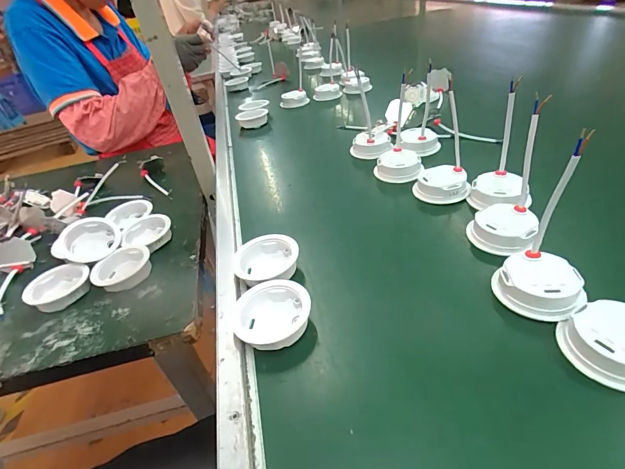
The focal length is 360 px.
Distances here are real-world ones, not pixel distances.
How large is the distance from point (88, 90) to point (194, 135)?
456 mm

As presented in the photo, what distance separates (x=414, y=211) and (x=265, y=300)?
24.4cm

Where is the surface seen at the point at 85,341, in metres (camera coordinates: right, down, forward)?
(-0.248, 0.117, 0.390)

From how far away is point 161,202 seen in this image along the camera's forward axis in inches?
24.61

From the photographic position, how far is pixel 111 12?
3.092ft

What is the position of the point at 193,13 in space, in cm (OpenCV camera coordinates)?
(-71.5, -132.5, 213.4)

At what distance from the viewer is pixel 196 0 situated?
2055 mm

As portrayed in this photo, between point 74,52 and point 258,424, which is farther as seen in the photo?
point 74,52

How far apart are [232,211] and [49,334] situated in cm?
26.3

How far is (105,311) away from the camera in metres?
0.423

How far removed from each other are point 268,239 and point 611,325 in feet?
1.042

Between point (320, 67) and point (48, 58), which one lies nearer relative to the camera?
point (48, 58)

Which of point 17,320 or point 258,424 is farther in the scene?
point 17,320

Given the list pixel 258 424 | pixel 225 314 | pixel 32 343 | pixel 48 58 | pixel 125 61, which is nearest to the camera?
pixel 258 424

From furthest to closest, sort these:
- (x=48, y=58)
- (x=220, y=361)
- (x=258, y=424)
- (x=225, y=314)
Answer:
(x=48, y=58)
(x=225, y=314)
(x=220, y=361)
(x=258, y=424)

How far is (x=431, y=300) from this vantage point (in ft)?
1.918

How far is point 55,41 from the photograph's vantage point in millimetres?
793

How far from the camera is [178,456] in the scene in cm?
42.1

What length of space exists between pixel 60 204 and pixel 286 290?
510 millimetres

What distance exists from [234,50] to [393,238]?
53.38 inches

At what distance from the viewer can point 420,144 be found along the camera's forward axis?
56.3 cm

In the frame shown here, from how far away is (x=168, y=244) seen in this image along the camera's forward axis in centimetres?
51.3

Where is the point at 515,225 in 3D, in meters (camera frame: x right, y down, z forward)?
(0.213, -0.009, 0.373)
